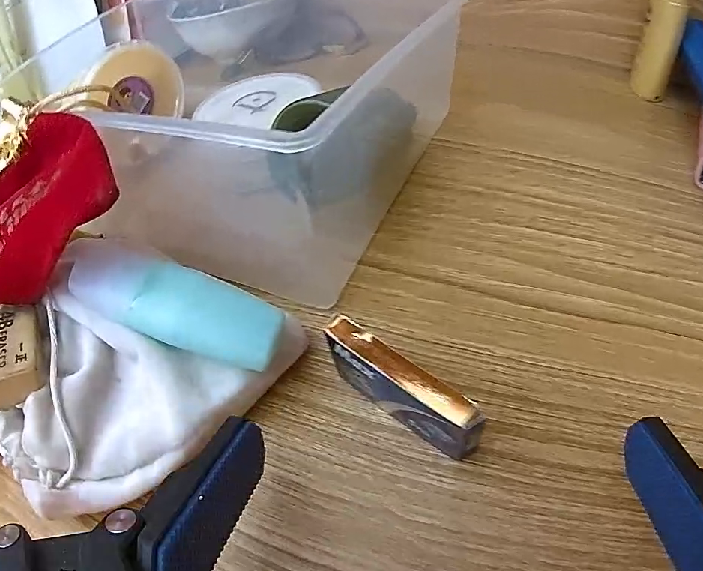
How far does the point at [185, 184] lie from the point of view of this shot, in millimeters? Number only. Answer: 140
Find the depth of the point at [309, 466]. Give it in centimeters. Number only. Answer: 12.9
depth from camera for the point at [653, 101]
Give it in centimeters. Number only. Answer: 25.3
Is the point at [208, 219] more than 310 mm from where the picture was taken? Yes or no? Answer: no
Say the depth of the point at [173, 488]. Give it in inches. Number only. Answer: 3.2
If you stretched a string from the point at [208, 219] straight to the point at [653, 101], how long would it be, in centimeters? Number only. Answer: 29.2
